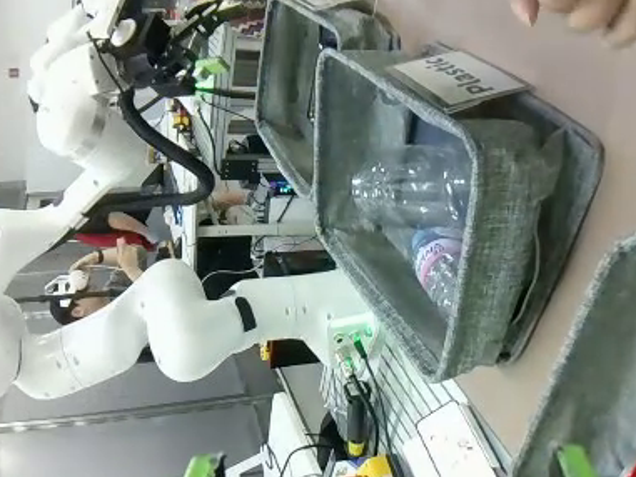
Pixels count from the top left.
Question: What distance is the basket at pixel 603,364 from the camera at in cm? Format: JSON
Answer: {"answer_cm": 34.8}

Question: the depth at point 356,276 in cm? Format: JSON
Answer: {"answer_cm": 61.2}

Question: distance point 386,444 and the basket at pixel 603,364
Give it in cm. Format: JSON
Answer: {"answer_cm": 72.2}

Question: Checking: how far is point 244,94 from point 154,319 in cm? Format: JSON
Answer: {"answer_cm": 140.0}

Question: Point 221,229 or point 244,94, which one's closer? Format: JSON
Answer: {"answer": "point 244,94"}

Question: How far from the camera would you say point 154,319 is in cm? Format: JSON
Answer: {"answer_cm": 92.1}

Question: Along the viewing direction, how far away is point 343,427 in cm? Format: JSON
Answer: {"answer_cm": 116.0}

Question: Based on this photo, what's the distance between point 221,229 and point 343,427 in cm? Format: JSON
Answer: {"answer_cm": 152.2}

